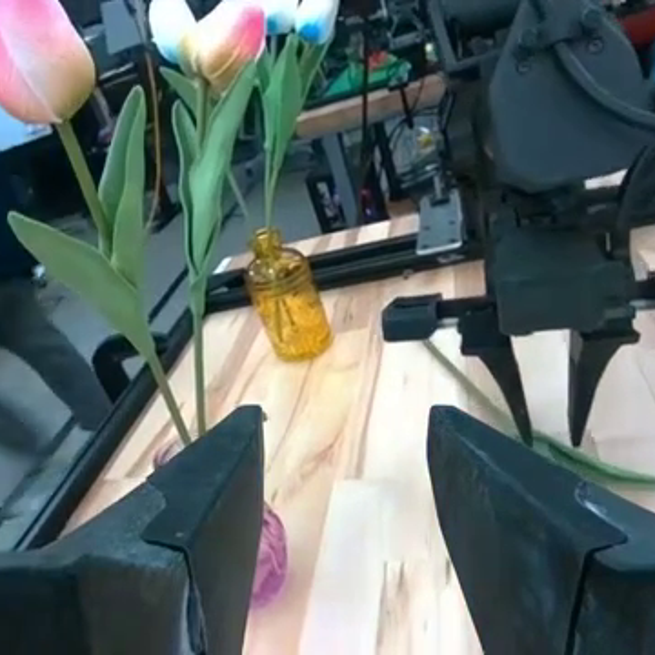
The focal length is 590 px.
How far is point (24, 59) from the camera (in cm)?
17.4
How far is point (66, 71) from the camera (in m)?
0.19
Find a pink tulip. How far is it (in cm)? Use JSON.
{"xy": [37, 66], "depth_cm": 17.7}
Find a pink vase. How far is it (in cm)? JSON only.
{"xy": [272, 570], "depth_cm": 34.4}
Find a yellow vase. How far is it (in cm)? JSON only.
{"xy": [279, 281], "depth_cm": 56.2}
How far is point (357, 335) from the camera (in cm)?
59.7
